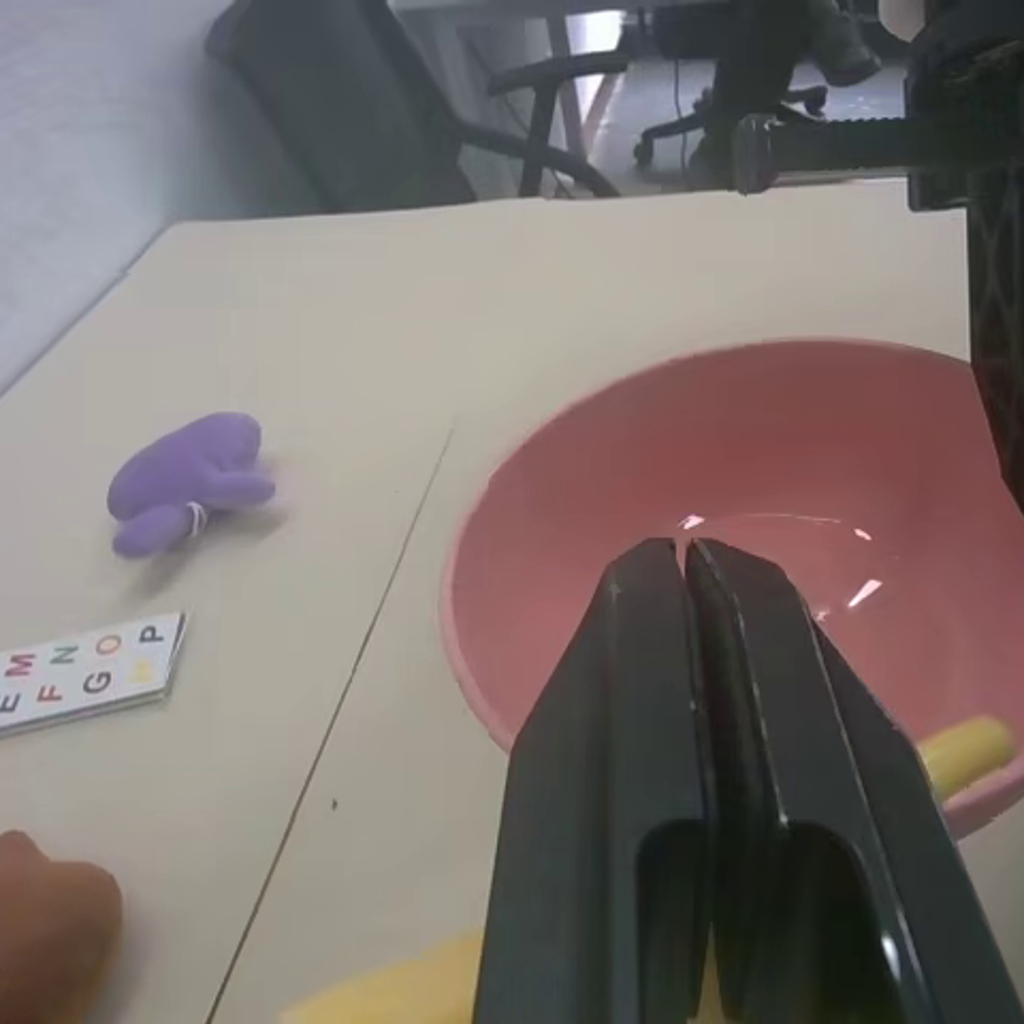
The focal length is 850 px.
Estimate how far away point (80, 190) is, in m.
0.774
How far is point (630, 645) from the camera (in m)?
0.071
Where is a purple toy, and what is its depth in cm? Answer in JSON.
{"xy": [193, 476], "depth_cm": 50.3}
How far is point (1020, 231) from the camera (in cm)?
15.0
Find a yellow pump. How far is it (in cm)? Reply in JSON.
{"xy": [958, 752], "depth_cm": 10.6}
